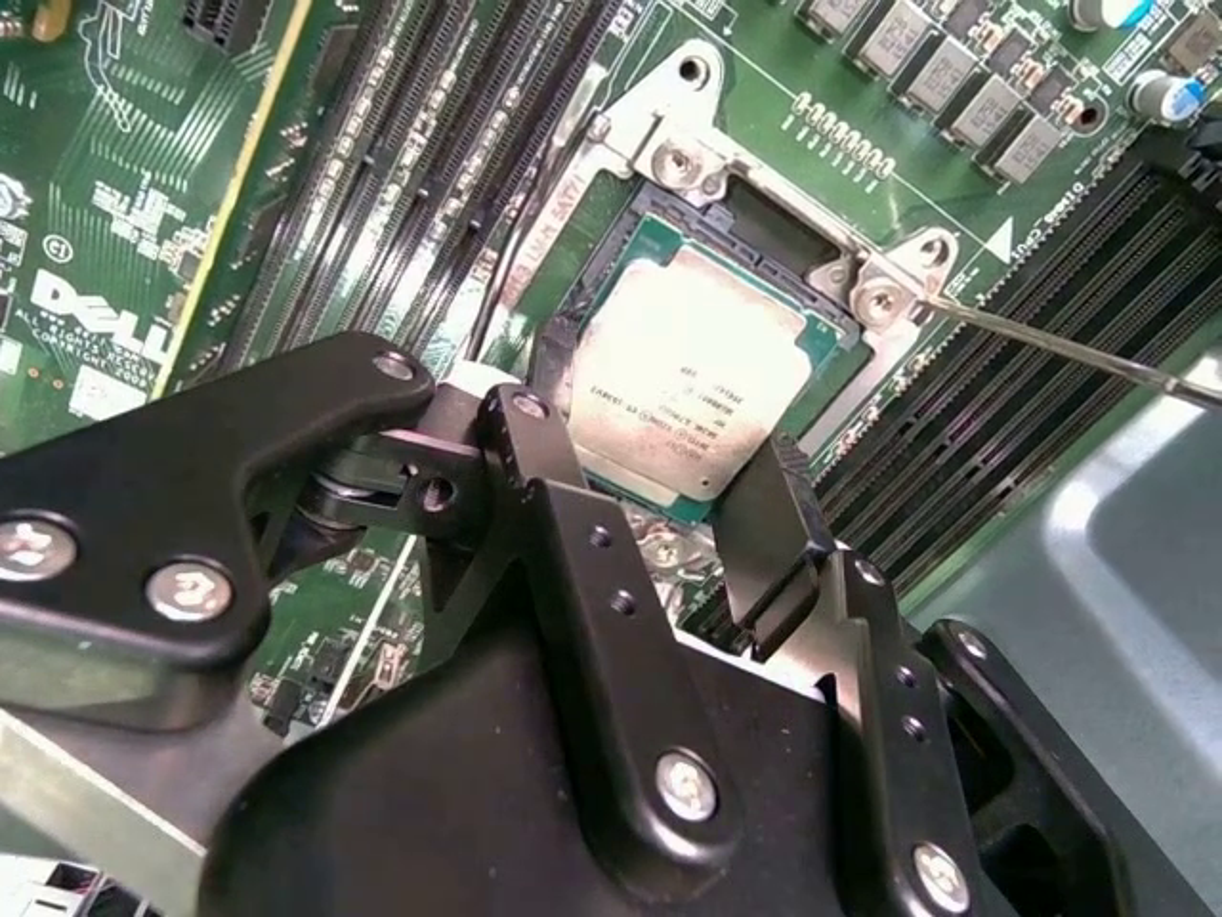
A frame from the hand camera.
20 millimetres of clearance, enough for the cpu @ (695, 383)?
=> no
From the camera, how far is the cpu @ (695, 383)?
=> Around 5.8 inches.
